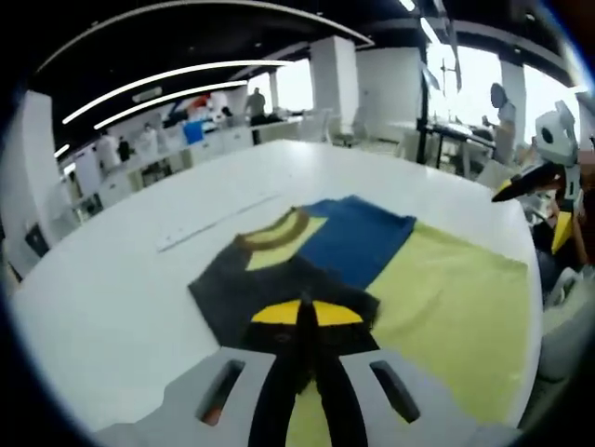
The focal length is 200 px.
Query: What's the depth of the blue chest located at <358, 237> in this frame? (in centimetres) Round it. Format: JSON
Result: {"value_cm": 29}
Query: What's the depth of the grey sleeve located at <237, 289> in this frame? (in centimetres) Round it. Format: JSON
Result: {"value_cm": 22}
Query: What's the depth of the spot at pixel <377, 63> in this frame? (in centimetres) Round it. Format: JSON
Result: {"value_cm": 332}
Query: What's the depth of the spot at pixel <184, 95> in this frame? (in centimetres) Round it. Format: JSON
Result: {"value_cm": 455}
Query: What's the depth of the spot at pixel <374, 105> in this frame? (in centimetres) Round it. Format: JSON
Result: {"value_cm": 395}
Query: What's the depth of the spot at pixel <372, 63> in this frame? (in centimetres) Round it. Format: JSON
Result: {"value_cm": 341}
